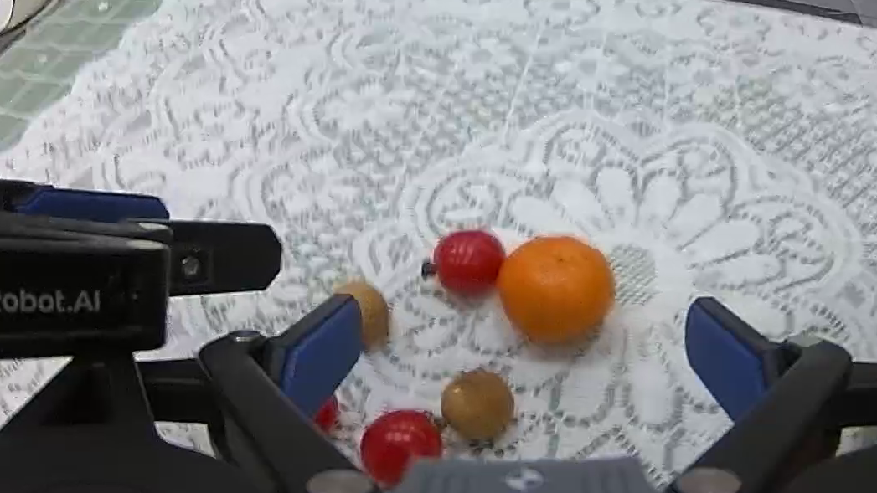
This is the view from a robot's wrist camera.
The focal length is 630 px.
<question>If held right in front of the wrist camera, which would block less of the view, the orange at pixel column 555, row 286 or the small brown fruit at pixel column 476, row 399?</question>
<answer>the small brown fruit</answer>
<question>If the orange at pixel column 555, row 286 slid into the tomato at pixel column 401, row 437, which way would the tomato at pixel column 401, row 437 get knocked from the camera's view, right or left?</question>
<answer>left</answer>
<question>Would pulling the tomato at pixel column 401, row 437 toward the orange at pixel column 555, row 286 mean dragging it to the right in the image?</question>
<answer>yes</answer>
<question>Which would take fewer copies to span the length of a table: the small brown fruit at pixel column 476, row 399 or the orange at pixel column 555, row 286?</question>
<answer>the orange</answer>
